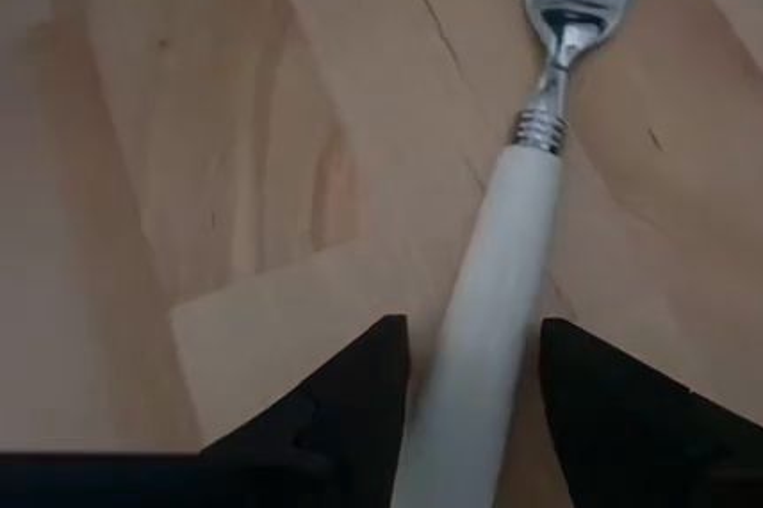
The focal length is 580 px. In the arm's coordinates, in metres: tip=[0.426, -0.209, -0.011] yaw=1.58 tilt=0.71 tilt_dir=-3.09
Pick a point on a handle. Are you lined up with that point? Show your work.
Handle: pixel (455, 437)
Where the gripper would land, going straight down: (483, 350)
Offset right in the picture ~ -0.006 m
Offset up in the picture ~ -0.017 m
Picture right, in the arm's axes = (cos(yaw), sin(yaw)) = (cos(1.58), sin(1.58)) = (-0.009, 1.000)
Picture up, in the arm's axes = (-sin(yaw), cos(yaw)) = (-1.000, -0.009)
Move = offset right * picture right + offset up * picture up = -0.006 * (-0.009, 1.000) + (-0.017) * (-1.000, -0.009) = (0.017, -0.006) m
Goal = tip + move = (0.426, -0.209) + (0.017, -0.006) = (0.443, -0.215) m
Length of the move = sqrt(0.017**2 + (-0.006)**2) = 0.018 m
Lined up (within 0.02 m)? 0.018 < 0.02, so yes
